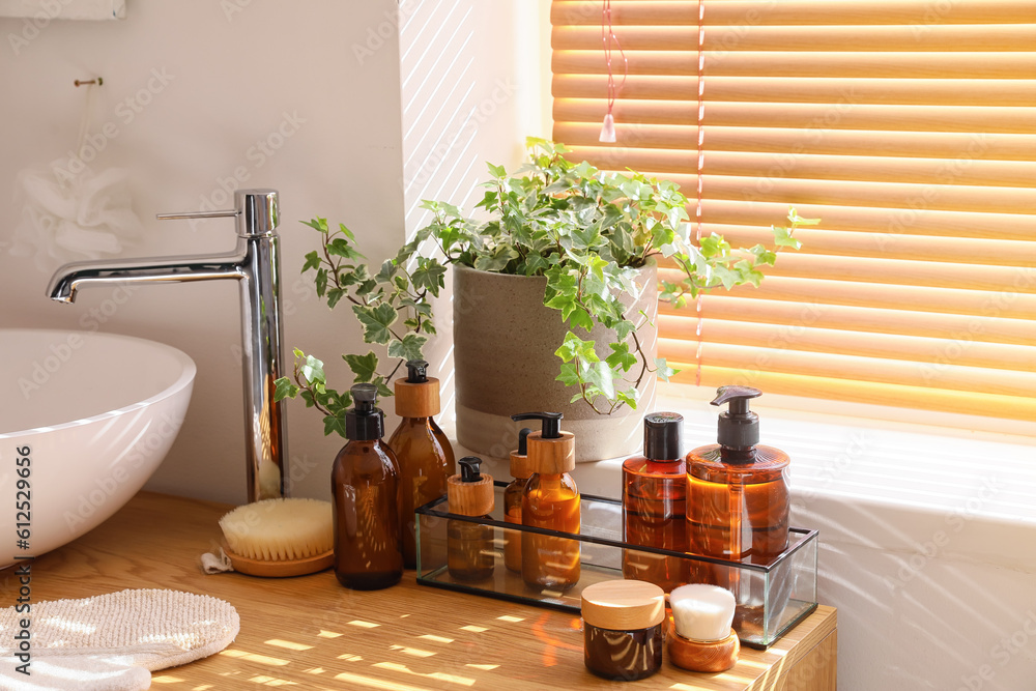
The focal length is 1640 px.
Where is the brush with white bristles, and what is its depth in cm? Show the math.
Pixel: (280, 537)
Edge pixels: (226, 539), (334, 536)
Size in the image = √((334 - 226)² + (539 - 536)²) = 108 px
True size ≈ 9.0 cm
Depth = focal length × true size / size in the image = 1640 × 9.0 / 108 = 136.7 cm
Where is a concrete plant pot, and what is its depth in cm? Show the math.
Pixel: (531, 367)
Edge pixels: (455, 321), (641, 429)
Size in the image = √((641 - 455)² + (429 - 321)²) = 215 px
True size ≈ 18.1 cm
Depth = focal length × true size / size in the image = 1640 × 18.1 / 215 = 138.1 cm
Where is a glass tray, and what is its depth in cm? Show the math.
Pixel: (605, 559)
Edge pixels: (419, 538), (813, 591)
Size in the image = √((813 - 419)² + (591 - 538)²) = 398 px
True size ≈ 30.9 cm
Depth = focal length × true size / size in the image = 1640 × 30.9 / 398 = 127.3 cm
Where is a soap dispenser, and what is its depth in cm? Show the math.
Pixel: (418, 451)
Edge pixels: (415, 567), (420, 360)
Size in the image = √((420 - 415)² + (567 - 360)²) = 207 px
True size ≈ 17.3 cm
Depth = focal length × true size / size in the image = 1640 × 17.3 / 207 = 137.1 cm
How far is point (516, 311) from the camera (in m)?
1.35
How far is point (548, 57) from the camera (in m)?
1.58
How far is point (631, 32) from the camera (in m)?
1.53
